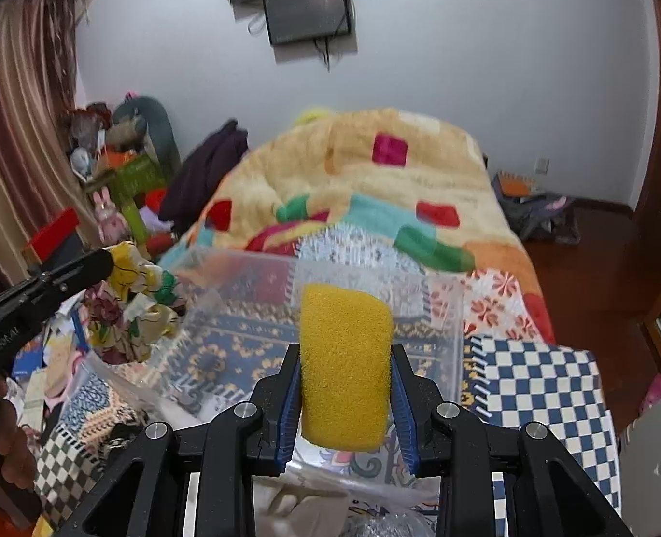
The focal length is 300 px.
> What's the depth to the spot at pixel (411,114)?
73.1 cm
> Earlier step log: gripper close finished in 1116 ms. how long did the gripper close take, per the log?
The gripper close took 1116 ms.
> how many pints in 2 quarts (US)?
There are 4 US pints in 2 quarts.
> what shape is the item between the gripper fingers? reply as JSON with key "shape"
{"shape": "rounded rectangle"}
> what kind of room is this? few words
a cluttered bedroom
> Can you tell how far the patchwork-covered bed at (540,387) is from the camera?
19.5 cm
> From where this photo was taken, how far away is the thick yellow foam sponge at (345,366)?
10.6 cm
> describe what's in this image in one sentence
A black gripper holds a yellow sponge over a clear plastic bin, with a colorful patchwork bed and a cluttered corner behind it.
